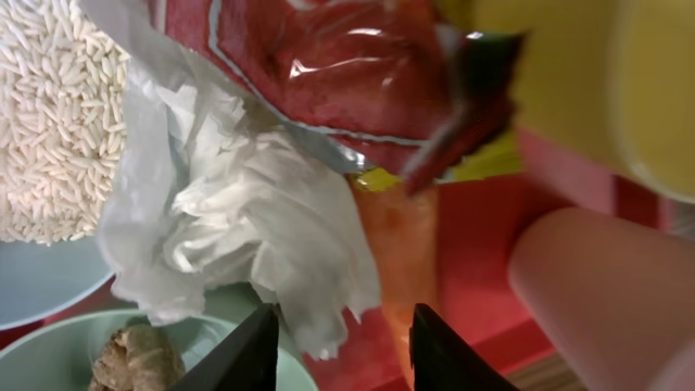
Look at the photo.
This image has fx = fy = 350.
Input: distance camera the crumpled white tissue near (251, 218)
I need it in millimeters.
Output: 101 mm.
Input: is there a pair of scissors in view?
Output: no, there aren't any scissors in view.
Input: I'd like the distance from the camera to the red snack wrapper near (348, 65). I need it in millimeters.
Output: 62 mm.
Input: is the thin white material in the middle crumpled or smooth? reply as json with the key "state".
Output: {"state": "crumpled"}
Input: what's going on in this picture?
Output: a close-up from above a red surface shows a gripper's dark fingertips near a crumpled white plastic bag or tissue, a shiny red wrapper, a container of rice-like grains, another container with a lumpy brown thing in it, and some blurry yellow and pinkish objects.
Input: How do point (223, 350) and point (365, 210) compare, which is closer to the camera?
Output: Point (223, 350).
